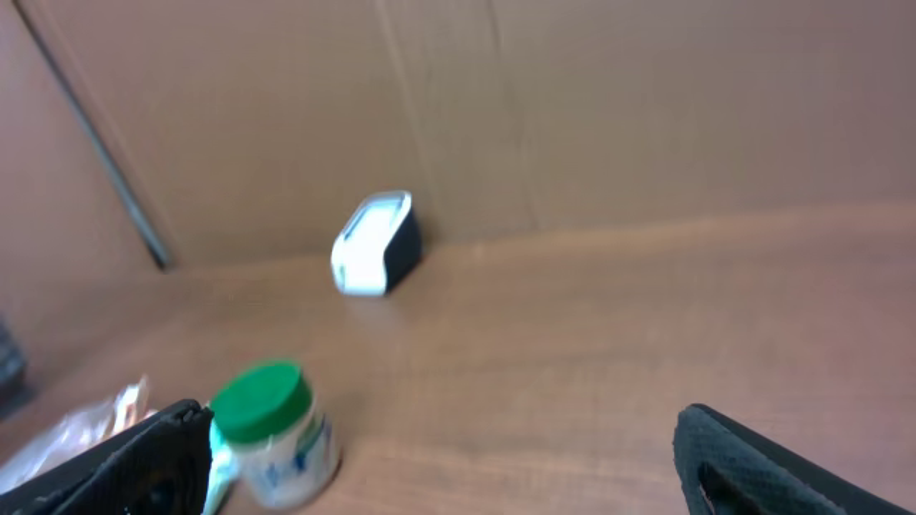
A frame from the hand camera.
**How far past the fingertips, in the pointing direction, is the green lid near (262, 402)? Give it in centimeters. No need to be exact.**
17

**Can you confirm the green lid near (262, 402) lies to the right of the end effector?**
no

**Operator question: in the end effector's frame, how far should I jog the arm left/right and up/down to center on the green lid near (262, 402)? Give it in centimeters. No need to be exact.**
left by 13; down by 14

